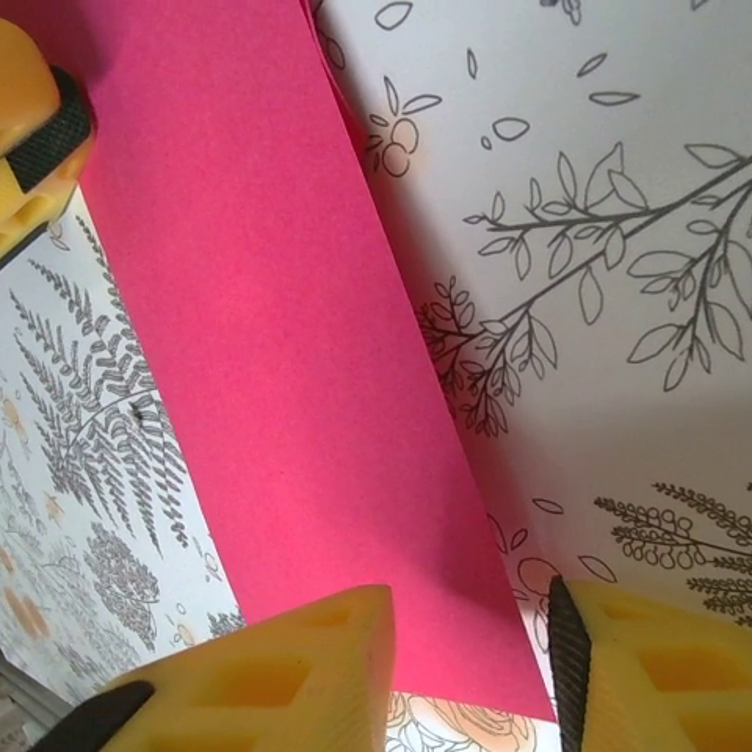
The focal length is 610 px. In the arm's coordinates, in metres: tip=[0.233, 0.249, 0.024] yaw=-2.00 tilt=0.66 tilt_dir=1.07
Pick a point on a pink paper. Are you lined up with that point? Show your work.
Pink paper: pixel (229, 196)
Going straight down, the gripper lands at: (524, 560)
Offset right in the picture ≈ -0.064 m
Offset up in the picture ≈ 0.056 m
Picture right, in the arm's axes = (cos(yaw), sin(yaw)) = (cos(-2.00), sin(-2.00)) = (-0.416, -0.909)
Picture up, in the arm's axes = (-sin(yaw), cos(yaw)) = (0.909, -0.416)
Move = offset right · picture right + offset up · picture up = -0.064 · (-0.416, -0.909) + 0.056 · (0.909, -0.416) = (0.078, 0.035) m
New position = tip + move = (0.233, 0.249) + (0.078, 0.035) = (0.311, 0.284) m
Distance to move = √(0.078² + 0.035²) = 0.085 m
Lined up (within 0.02 m)? 0.085 ≥ 0.02, so no
